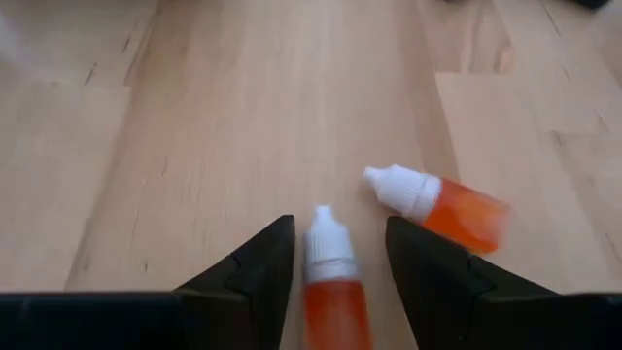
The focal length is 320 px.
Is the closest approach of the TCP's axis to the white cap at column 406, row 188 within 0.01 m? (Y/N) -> N.
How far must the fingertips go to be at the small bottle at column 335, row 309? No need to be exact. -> 1 in.
